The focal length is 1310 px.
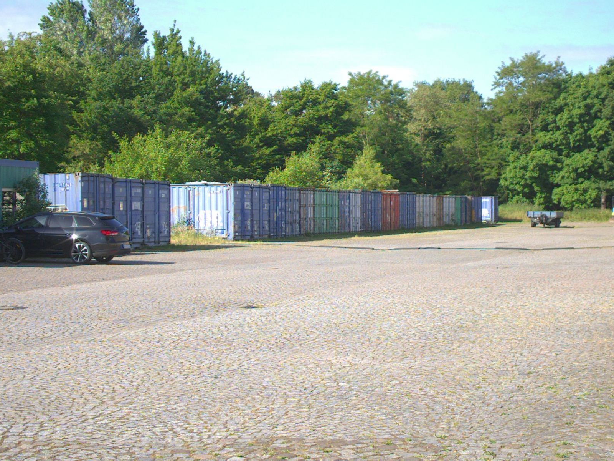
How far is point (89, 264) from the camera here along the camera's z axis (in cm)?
3538

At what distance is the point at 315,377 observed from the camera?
462 inches

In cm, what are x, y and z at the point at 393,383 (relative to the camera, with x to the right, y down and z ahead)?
(73, 128, 1111)

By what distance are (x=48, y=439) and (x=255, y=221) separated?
167ft

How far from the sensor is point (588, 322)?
640 inches

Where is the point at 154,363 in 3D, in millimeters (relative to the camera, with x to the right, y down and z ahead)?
(-1518, 1312, 13087)

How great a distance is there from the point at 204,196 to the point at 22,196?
1825 cm

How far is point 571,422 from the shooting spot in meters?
9.23

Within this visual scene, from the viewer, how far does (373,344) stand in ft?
46.5

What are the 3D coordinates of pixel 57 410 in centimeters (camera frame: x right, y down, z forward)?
(-191, 136, 1005)

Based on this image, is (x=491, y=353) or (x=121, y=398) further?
(x=491, y=353)

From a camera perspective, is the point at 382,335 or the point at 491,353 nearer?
the point at 491,353

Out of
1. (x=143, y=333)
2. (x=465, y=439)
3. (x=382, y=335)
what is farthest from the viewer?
(x=143, y=333)

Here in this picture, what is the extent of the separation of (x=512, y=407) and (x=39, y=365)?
5.22 metres

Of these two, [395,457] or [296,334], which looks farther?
[296,334]

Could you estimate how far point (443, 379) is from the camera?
11264 millimetres

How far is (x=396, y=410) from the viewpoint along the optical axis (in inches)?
383

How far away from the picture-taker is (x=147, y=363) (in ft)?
42.4

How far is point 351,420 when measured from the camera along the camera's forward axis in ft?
30.5

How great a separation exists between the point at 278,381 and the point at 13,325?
7156 mm

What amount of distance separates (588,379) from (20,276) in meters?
21.3

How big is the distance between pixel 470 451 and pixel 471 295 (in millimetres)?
14580

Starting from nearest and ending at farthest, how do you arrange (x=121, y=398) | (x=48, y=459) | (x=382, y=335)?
(x=48, y=459) < (x=121, y=398) < (x=382, y=335)
